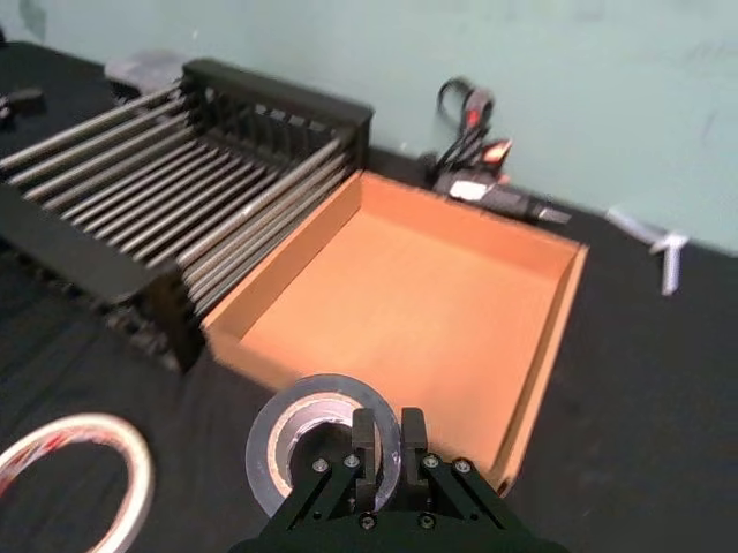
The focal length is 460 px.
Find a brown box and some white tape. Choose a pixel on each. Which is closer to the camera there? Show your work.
Brown box: at (419, 294), depth ≈ 35.7 cm
White tape: at (111, 431), depth ≈ 26.5 cm
Compare the depths: 26.5 < 35.7
Closer to the camera: white tape
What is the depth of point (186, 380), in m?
0.301
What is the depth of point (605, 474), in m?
0.264
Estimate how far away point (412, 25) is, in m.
0.414
